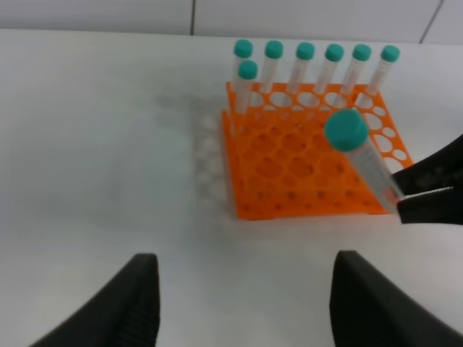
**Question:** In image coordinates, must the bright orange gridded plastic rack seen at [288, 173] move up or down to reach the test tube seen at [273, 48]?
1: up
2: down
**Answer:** 1

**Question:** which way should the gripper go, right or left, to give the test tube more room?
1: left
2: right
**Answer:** 1

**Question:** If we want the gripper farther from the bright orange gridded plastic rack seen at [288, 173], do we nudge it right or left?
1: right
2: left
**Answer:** 2

